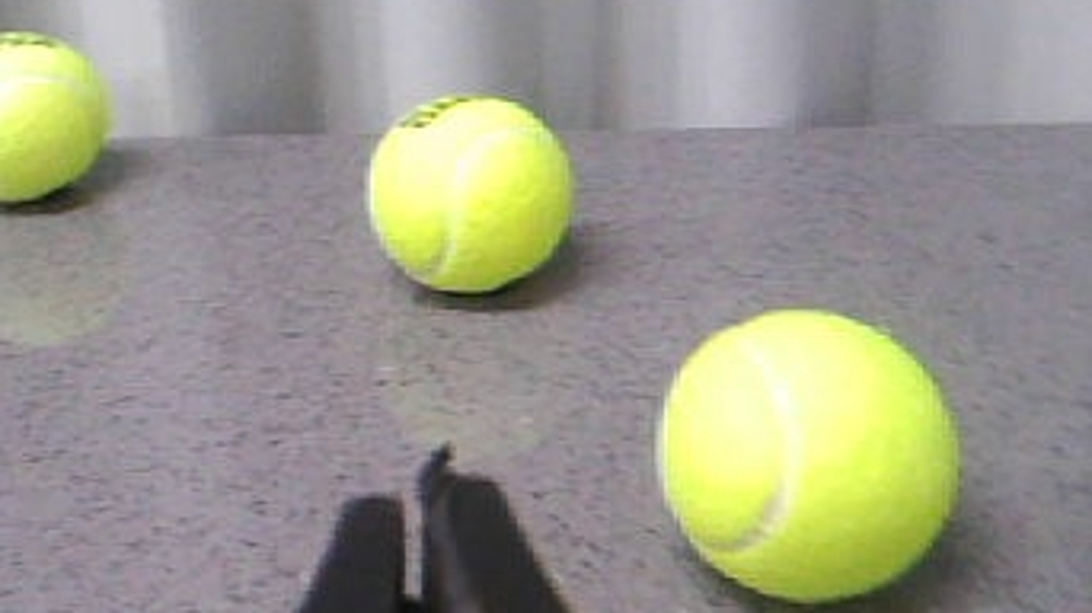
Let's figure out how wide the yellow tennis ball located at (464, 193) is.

6.7 cm

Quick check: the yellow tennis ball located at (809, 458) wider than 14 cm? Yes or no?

No

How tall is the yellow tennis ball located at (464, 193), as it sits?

6.1 cm

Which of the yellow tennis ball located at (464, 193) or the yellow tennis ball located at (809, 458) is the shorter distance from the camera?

The yellow tennis ball located at (809, 458)

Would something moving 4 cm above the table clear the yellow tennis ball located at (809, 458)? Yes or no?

No

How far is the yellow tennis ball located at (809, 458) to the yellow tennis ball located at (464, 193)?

17.5 cm

